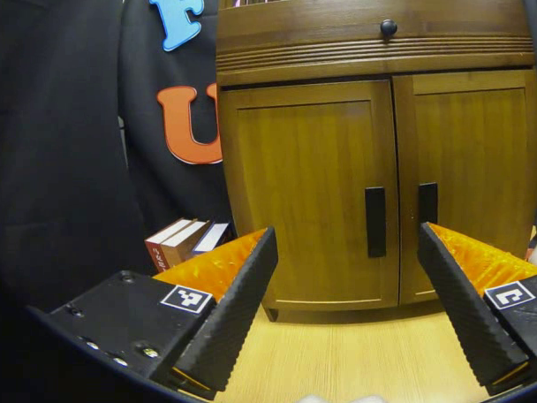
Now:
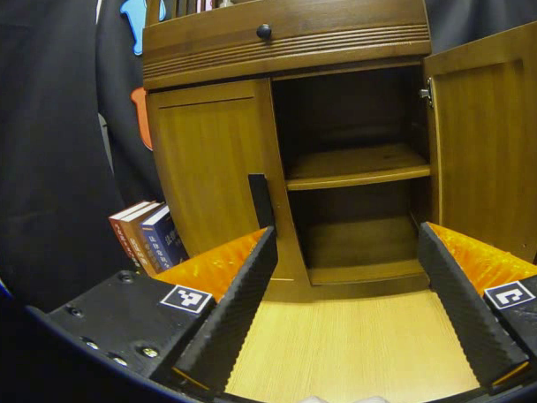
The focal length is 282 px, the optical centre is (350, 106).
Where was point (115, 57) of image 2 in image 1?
[140, 52]
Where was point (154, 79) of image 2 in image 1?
[234, 72]
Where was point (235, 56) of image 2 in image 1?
[347, 52]
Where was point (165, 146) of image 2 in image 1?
[242, 154]
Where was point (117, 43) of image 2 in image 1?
[144, 37]
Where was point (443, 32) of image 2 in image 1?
hidden
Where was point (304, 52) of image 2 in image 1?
[426, 54]
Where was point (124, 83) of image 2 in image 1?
[150, 82]
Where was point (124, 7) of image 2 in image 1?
out of view
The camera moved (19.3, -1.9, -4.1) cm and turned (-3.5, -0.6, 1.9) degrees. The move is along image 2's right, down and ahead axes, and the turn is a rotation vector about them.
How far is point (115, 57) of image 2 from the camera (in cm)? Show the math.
Same point in image 1: (140, 52)
Lens distortion: too large to triangulate
Depth by eye ≈ 84.0 cm
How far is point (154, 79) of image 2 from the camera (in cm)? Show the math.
Same point in image 1: (234, 72)
Lens distortion: too large to triangulate
Depth by eye ≈ 44.4 cm
